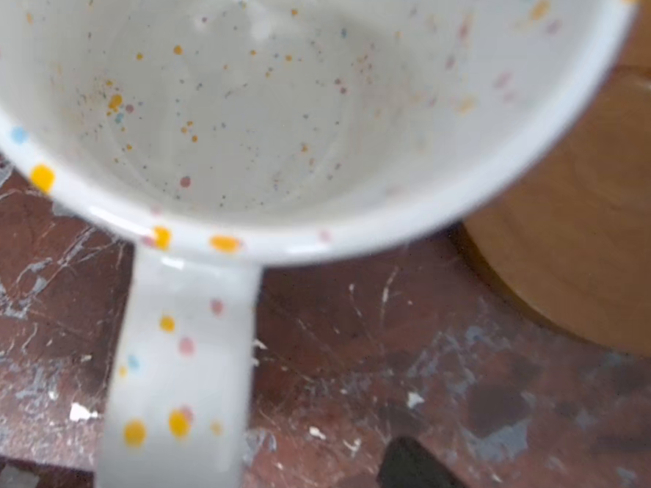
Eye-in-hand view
Prompt: Range to the surface at column 554, row 17, in inches?
Response: 2.8

Prompt: If I drew a straight line from the surface at column 303, row 482 to the surface at column 222, row 288, how long would it be, in inches?
Response: 4.2

Prompt: I need to know if the surface at column 318, row 274 is closer than 3 inches to the camera. (yes/no)
Response: no

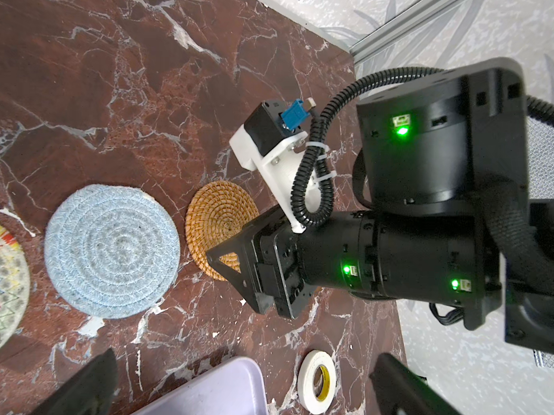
Prompt: Range to the surface at column 412, row 287, in inches?
Response: 6.7

Prompt: If I drew a straight line from the surface at column 57, row 38 to the surface at column 115, row 351, how long would it be, in inches?
Response: 9.9

Prompt: I need to know if the surface at column 115, row 351 is closer than 5.5 inches to the camera. (yes/no)
Response: no

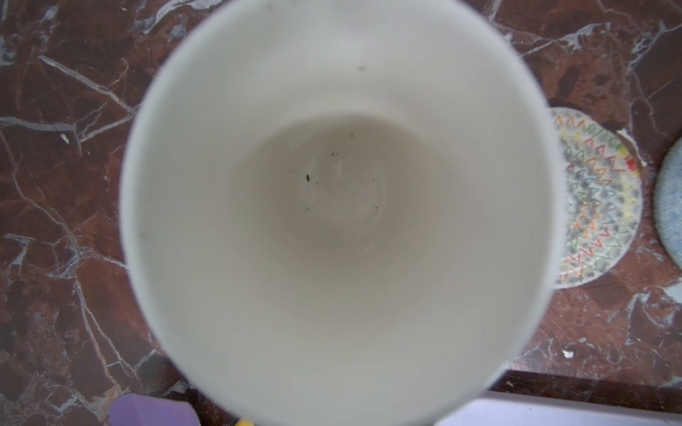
Prompt: Range to the surface at column 139, row 368, in inches?
Response: 7.7

Prompt: If I drew a straight line from the surface at column 69, row 110 to the surface at column 569, row 317, how long would it be, in inches?
Response: 15.7

Prompt: I need to know if the surface at column 569, row 317 is closer than 10 inches to the camera. (yes/no)
Response: yes

